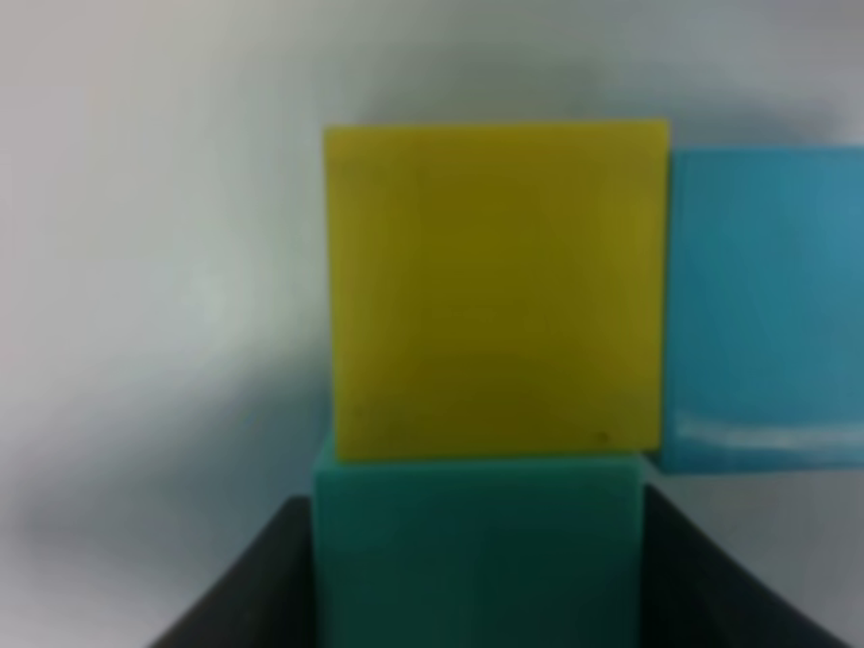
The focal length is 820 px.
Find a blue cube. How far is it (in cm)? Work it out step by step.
Position in the image: (763, 304)
Edge pixels: (760, 147), (760, 470)
Size in the image = 470 - 147 = 323 px
Real size: about 4.1 cm
Distance = focal length * real size / size in the image = 820 * 4.1 / 323 = 10.4 cm
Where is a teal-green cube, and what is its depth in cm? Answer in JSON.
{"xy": [479, 542], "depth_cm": 11.0}
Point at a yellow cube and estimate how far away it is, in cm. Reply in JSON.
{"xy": [493, 284], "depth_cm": 10.4}
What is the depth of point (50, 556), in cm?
14.0
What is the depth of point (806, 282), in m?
0.106
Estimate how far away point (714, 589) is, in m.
0.103
